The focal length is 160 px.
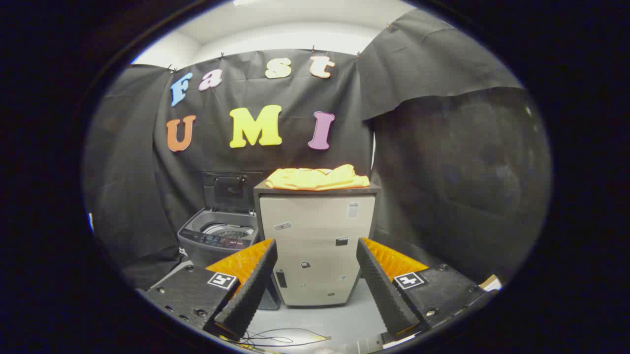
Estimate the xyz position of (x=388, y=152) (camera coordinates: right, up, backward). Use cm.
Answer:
(39.5, 17.9, -83.7)

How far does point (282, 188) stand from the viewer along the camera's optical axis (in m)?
0.446

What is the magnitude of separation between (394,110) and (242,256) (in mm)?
905

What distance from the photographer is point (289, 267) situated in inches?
20.39

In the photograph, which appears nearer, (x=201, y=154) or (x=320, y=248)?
(x=320, y=248)

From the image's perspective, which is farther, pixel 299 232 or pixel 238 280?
pixel 299 232

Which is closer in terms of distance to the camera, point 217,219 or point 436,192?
point 436,192

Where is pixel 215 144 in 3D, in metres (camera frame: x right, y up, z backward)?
(-0.723, 0.277, -0.908)

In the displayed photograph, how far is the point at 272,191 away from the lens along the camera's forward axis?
44.6cm

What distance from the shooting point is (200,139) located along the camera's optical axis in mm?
878

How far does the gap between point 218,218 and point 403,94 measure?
3.785 ft

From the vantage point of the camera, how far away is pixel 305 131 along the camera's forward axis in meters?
0.962

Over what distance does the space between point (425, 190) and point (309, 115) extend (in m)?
0.827

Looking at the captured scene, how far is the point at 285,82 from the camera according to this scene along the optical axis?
2.834 feet

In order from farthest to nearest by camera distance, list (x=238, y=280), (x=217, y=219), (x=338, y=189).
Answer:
(x=217, y=219) > (x=338, y=189) > (x=238, y=280)

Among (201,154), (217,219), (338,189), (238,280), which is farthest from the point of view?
(201,154)

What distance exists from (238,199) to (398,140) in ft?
2.942

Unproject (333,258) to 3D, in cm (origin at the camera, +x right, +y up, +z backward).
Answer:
(5.3, -33.6, -51.4)

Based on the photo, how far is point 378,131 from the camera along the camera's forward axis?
89.5 cm

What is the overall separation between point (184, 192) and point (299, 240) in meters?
1.155

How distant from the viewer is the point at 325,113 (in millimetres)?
943

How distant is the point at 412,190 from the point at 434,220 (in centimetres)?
20.9

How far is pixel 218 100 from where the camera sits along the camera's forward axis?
81.0 centimetres
